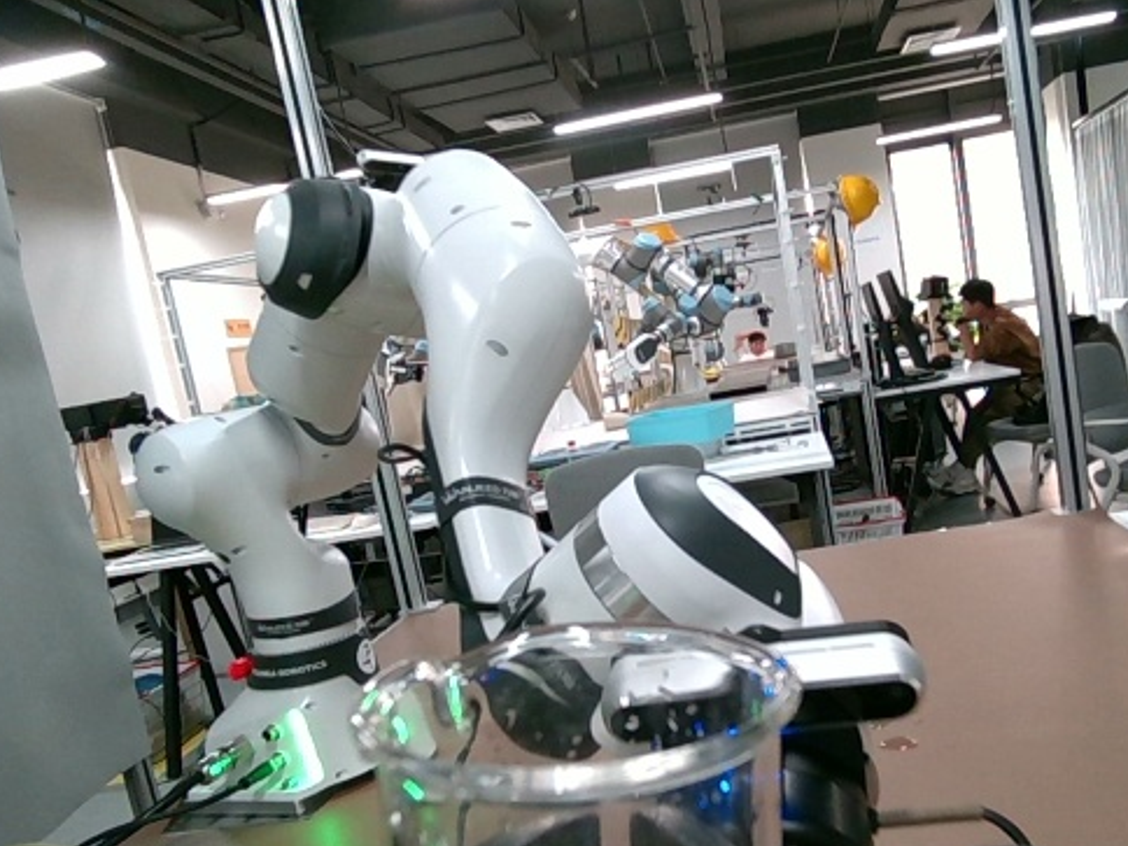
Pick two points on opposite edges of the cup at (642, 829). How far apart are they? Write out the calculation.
Actual size ≈ 4.4 cm
Endpoints: (392, 829), (779, 829)
Size in pixels = 779 − 392 = 387 px
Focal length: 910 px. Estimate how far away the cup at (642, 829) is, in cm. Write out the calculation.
Distance from the camera = focal length × actual size / size in pixels = 910 × 4.4 / 387 = 10.3 cm
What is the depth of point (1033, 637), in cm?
100.9
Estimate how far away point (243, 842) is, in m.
0.846
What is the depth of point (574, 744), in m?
0.133
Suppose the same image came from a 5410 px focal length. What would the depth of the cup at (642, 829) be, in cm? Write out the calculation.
Distance from the camera = focal length × actual size / size in pixels = 5410 × 4.4 / 387 = 61.5 cm
